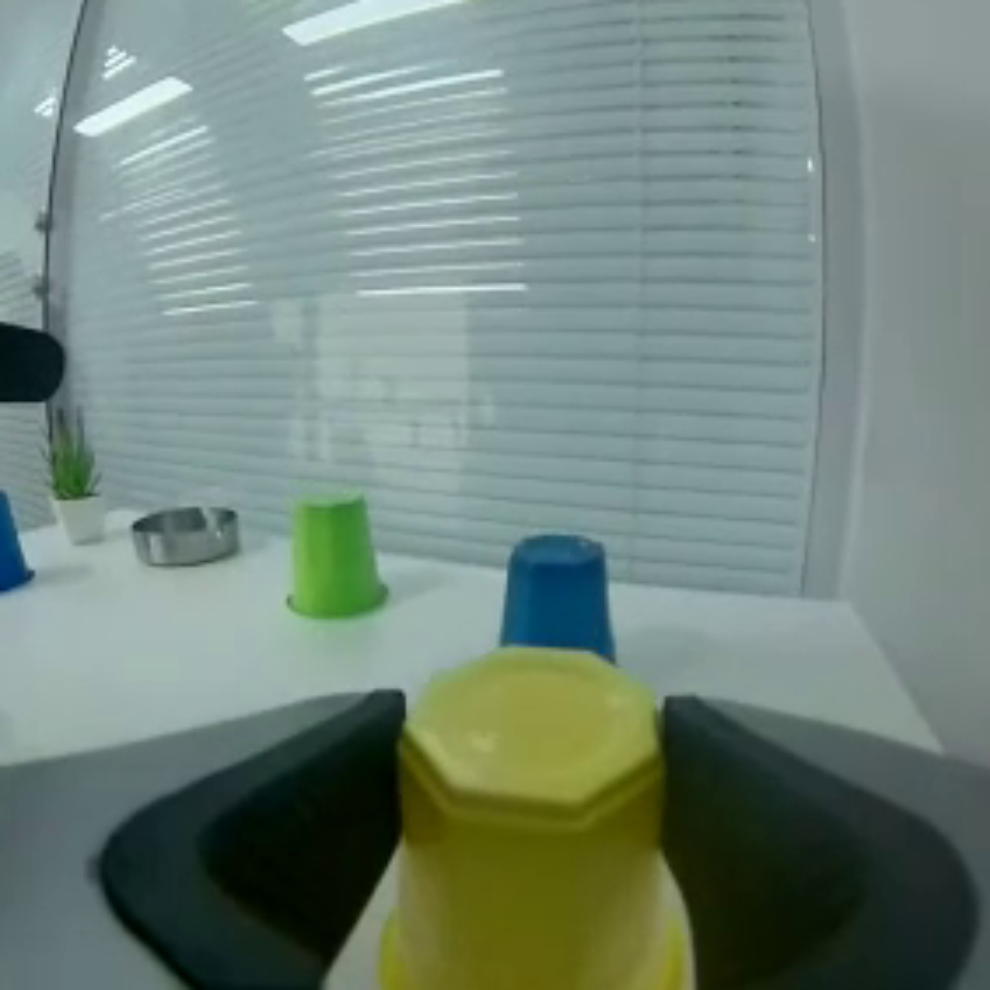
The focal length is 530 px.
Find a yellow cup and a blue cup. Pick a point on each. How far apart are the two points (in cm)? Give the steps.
Yellow cup: at (533, 911), depth ≈ 8.7 cm
Blue cup: at (557, 599), depth ≈ 23.5 cm
Difference across the image ≈ 2.8 cm
Depth difference = 23.5 - 8.7 = 14.8 cm
Straight-line distance = sqrt(difference across the image^2 + depth difference^2) = sqrt(2.8^2 + 14.8^2) = 15.1 cm
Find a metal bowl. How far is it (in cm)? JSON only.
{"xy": [190, 536], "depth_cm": 40.5}
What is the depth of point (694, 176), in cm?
40.4
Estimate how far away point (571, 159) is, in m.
0.430
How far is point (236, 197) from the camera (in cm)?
53.0
